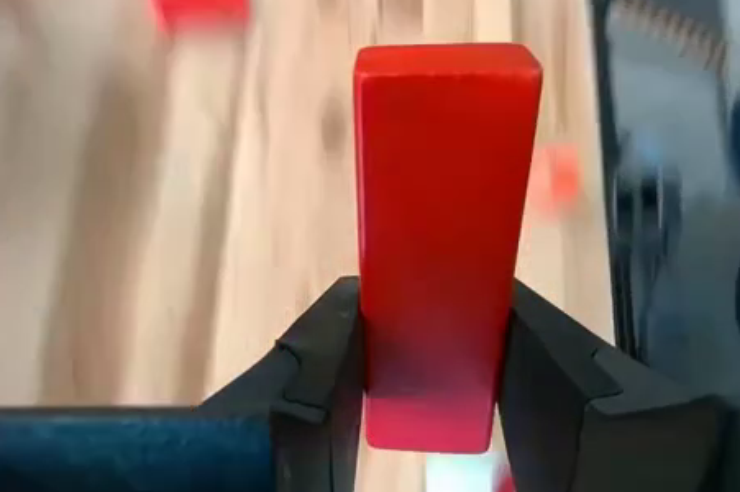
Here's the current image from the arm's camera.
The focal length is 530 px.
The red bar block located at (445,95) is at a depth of 7.1 cm.
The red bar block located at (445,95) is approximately 2.4 cm in width.
